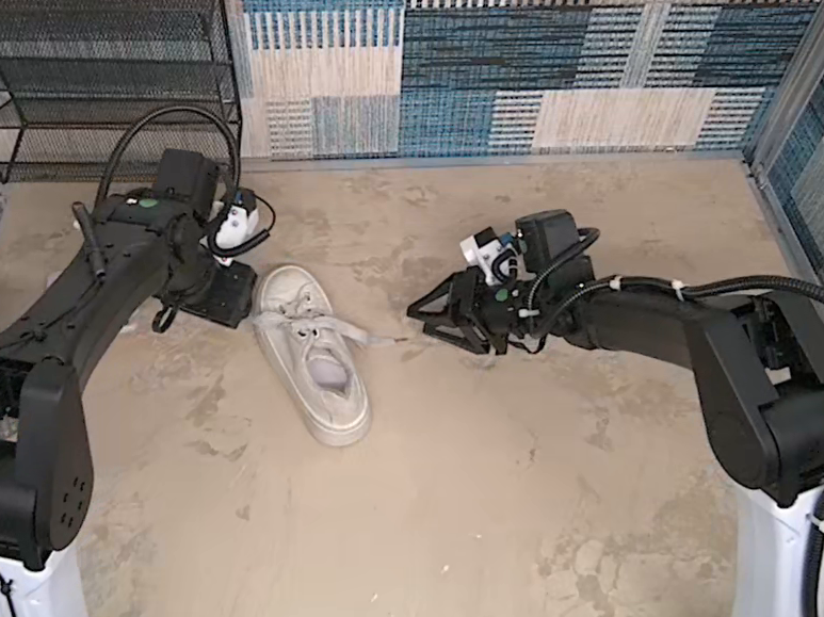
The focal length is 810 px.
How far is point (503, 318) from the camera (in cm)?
89.5
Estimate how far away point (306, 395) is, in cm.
92.7
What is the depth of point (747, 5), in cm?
106.8
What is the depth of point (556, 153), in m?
1.272
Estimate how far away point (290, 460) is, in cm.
94.3
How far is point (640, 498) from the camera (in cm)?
90.3
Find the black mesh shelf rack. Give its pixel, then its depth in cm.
(73, 63), 111.9 cm
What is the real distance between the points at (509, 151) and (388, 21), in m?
0.310
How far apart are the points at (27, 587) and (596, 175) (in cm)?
95.5
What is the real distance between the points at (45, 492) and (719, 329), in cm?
47.0
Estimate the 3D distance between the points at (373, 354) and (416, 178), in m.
0.323
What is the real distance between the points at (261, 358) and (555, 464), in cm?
37.2
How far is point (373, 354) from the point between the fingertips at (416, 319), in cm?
8.0
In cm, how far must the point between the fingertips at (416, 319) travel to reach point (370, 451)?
16.6
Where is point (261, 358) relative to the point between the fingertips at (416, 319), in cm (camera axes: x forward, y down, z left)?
2.6, 5.2, 19.1
